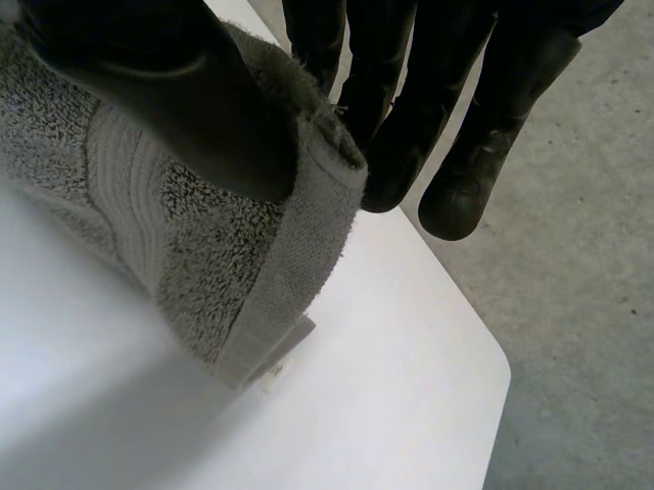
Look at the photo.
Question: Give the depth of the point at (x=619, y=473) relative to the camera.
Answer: Approximately 0.680m.

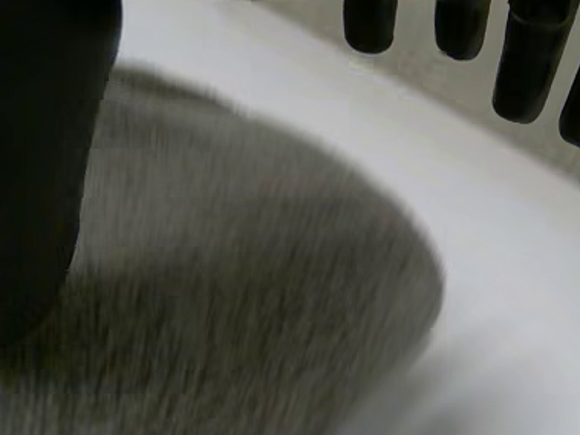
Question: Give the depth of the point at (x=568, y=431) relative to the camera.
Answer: Approximately 0.262m.

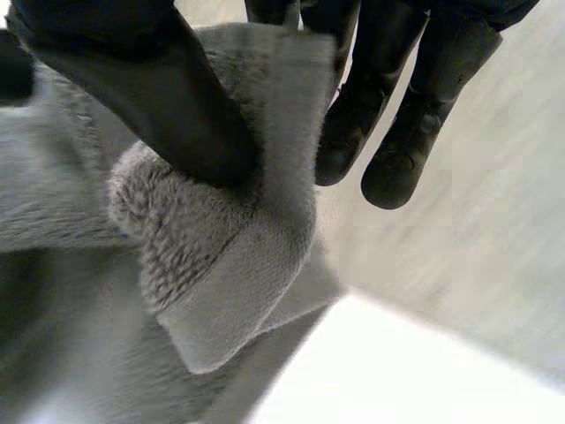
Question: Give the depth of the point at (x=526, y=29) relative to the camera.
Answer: Approximately 0.535m.

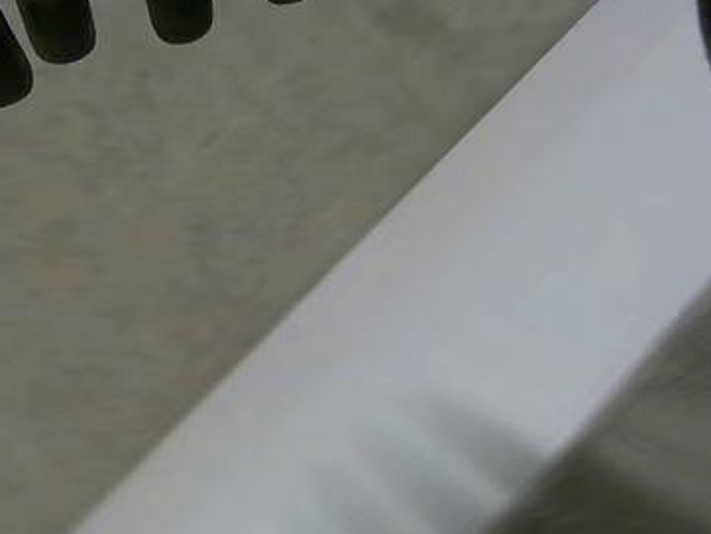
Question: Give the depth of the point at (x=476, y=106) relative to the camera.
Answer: Approximately 0.656m.

